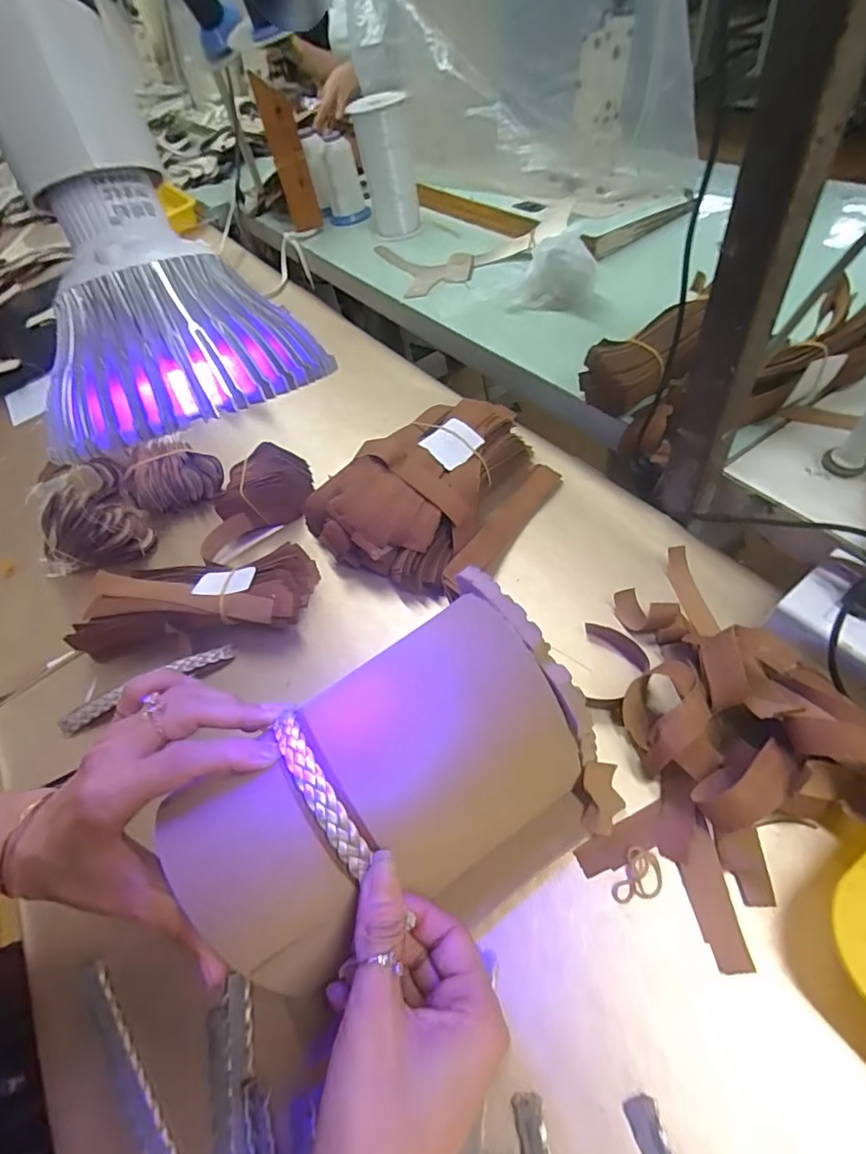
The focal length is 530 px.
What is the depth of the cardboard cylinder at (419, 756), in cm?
26.4
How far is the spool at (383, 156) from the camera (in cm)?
76.1
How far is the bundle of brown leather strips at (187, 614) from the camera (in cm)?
44.4
